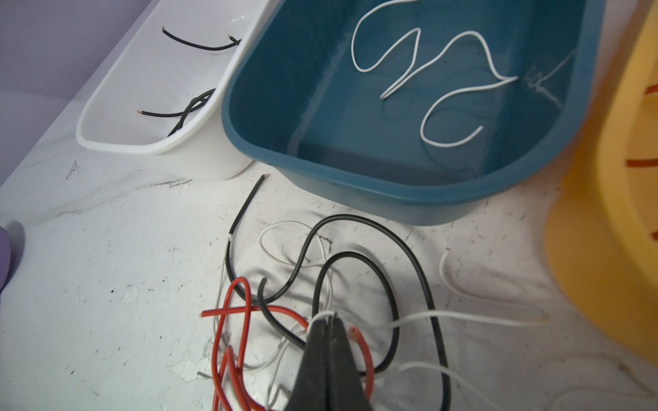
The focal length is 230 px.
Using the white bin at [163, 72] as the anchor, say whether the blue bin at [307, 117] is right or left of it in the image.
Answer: Right
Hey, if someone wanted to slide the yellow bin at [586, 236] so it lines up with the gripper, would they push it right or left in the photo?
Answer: Left
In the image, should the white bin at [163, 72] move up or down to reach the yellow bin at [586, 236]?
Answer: Down
